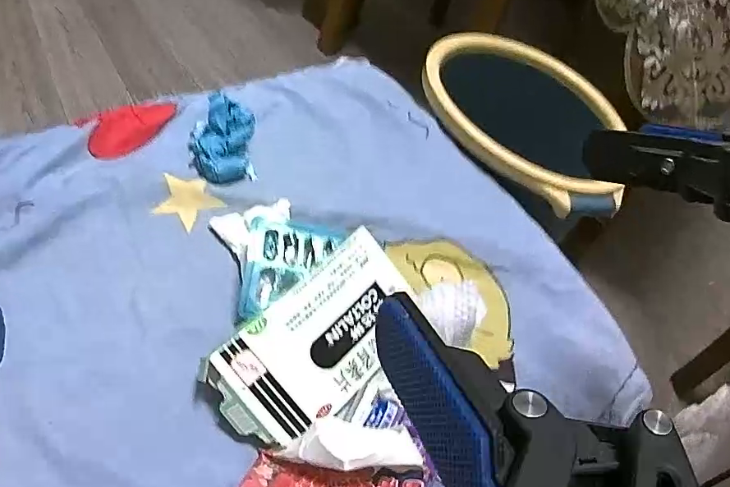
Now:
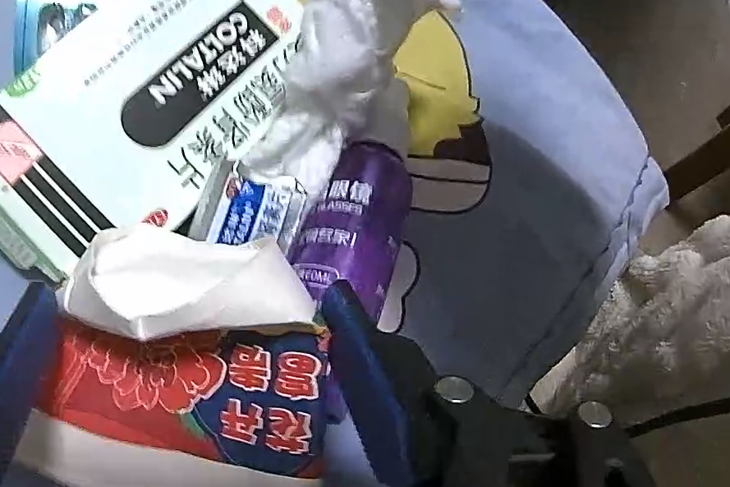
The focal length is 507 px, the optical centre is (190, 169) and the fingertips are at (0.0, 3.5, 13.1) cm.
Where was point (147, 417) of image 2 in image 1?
out of view
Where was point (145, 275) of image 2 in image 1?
[347, 438]
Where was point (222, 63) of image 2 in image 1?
[363, 320]
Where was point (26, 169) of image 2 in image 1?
[257, 378]
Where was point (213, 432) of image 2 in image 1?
out of view
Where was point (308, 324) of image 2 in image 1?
[419, 466]
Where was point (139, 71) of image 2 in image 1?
[320, 325]
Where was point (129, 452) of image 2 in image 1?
out of view
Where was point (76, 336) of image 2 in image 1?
[294, 472]
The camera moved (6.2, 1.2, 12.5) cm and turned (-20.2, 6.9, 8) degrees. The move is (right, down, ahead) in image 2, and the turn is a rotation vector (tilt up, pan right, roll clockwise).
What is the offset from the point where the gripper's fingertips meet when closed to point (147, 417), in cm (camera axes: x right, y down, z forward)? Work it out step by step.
Match in image 1: out of view, so can't triangulate
Depth: about 11.5 cm
Right of the camera: about -1.1 cm
Down from the camera: about 6.2 cm
From the fingertips = (right, down, depth) - fingertips = (-1.1, 6.2, 11.5) - (0.0, 3.5, 13.1) = (-1.1, 2.7, -1.6) cm
Between the fingers? no
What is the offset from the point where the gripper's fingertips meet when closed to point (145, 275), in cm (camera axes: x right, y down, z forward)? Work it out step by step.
Match in image 1: (347, 438)
Lens distortion: too large to triangulate
Depth: about 11.1 cm
Right of the camera = (x - centre x) * depth / focal length = (145 - 190) * 11.1 / 507 = -1.0 cm
Down from the camera = (y - centre y) * depth / focal length = (275 - 169) * 11.1 / 507 = 2.3 cm
From the fingertips = (right, down, depth) - fingertips = (-1.0, 2.3, 11.1) - (0.0, 3.5, 13.1) = (-1.0, -1.2, -2.0) cm
Between the fingers? maybe
